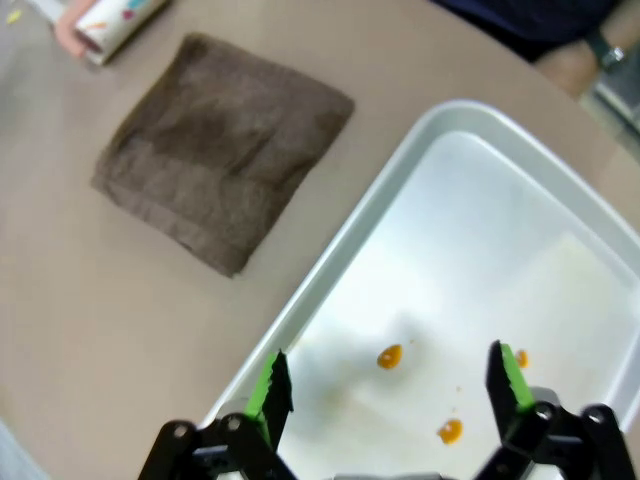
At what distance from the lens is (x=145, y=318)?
0.25m

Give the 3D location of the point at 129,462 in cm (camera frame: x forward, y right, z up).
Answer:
(23.0, -14.7, -16.8)

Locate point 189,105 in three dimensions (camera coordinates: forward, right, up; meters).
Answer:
(0.262, -0.099, 0.115)

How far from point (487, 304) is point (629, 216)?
18.2 centimetres

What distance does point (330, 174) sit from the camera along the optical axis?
0.26 meters

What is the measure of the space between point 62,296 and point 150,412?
0.12 meters

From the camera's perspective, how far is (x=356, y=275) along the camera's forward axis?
246 mm

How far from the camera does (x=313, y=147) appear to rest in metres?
0.25

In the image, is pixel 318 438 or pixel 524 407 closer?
pixel 524 407

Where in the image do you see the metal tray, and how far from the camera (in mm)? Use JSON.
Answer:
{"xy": [480, 230], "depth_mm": 248}

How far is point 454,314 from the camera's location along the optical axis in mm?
239

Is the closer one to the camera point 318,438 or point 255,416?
point 255,416

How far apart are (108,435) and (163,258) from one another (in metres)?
0.15

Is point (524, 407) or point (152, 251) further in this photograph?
point (152, 251)

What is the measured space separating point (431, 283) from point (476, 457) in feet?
0.45

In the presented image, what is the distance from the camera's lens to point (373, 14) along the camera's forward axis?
0.928ft

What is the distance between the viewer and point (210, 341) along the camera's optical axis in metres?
0.24

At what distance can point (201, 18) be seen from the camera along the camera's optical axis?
28.8 centimetres
